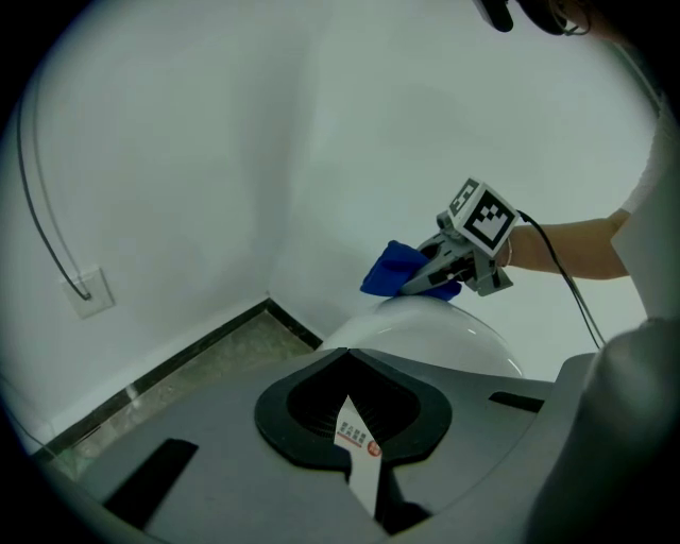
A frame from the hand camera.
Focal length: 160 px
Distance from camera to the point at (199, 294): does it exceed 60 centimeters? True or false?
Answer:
False
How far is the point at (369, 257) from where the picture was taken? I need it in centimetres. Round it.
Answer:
53 centimeters
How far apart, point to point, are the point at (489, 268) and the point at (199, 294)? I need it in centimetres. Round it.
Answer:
66 centimeters
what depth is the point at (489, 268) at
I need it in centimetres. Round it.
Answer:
18 centimeters
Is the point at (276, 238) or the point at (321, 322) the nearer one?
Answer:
The point at (276, 238)
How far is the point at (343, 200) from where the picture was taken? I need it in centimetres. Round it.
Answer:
50 centimeters
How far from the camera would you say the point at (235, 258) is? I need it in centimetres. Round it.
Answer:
45 centimeters
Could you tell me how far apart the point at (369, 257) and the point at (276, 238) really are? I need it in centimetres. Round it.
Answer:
36 centimeters
